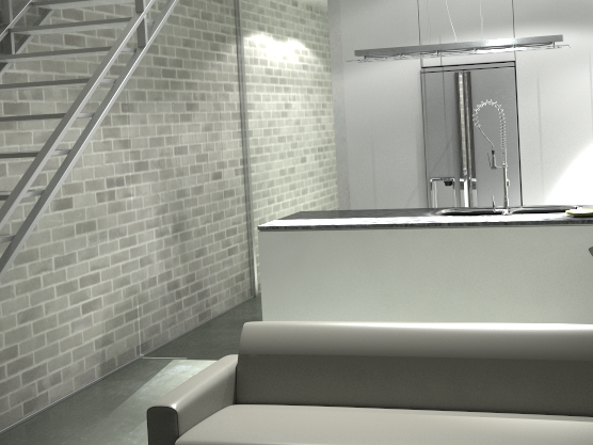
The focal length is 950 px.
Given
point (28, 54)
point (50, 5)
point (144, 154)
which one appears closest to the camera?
point (28, 54)

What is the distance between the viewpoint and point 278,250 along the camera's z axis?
20.3 ft

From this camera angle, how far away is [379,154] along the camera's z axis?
7.83 m

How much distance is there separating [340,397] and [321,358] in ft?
0.64

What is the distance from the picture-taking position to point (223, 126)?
334 inches

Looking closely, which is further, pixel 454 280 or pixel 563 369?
pixel 454 280

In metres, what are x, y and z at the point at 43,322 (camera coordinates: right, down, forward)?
(-1.53, 0.60, 5.84)

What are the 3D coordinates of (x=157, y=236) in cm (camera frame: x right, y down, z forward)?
(-106, 10, 725)

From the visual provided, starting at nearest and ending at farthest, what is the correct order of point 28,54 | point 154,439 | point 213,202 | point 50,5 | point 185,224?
1. point 154,439
2. point 28,54
3. point 50,5
4. point 185,224
5. point 213,202

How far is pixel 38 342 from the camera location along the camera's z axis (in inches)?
228

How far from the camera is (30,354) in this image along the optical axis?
572 cm

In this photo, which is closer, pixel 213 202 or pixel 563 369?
pixel 563 369

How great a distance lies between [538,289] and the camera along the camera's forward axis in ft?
18.6

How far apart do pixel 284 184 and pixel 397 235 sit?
3.04 m

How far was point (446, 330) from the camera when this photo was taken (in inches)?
166

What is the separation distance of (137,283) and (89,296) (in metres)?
0.65

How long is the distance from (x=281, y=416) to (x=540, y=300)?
224cm

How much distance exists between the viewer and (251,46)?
8759 mm

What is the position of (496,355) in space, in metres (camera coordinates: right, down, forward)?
(0.86, 0.57, 4.08)

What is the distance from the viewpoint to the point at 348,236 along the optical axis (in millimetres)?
6010

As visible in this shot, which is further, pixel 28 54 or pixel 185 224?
pixel 185 224

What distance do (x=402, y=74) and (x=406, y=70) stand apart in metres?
0.04

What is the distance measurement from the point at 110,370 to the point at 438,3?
12.4 ft
